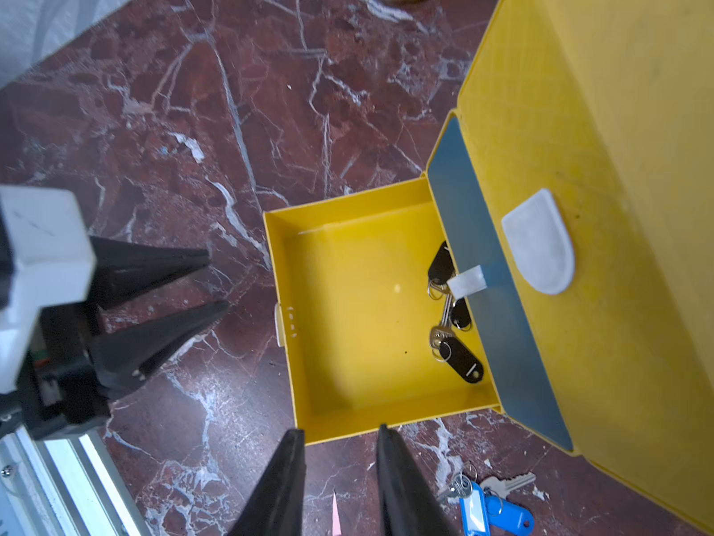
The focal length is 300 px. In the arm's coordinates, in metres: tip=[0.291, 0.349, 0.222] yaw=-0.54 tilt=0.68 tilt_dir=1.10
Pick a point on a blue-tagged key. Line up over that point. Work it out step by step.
Blue-tagged key: at (487, 510)
Going straight down, the gripper lands at: (352, 373)
Error right in the picture ≈ 0.122 m
Error up in the picture ≈ -0.111 m
Picture right, in the arm's axes = (cos(yaw), sin(yaw)) = (cos(-0.54), sin(-0.54)) = (0.858, -0.514)
Picture up, in the arm's axes = (-sin(yaw), cos(yaw)) = (0.514, 0.858)
Move = error right × picture right + error up × picture up = 0.122 × (0.858, -0.514) + (-0.111) × (0.514, 0.858) = (0.048, -0.158) m
New position = tip + move = (0.291, 0.349) + (0.048, -0.158) = (0.339, 0.191) m
Length of the move = √(0.048² + (-0.158)²) = 0.165 m
Already lined up (within 0.02 m)? 0.165 ≥ 0.02, so no
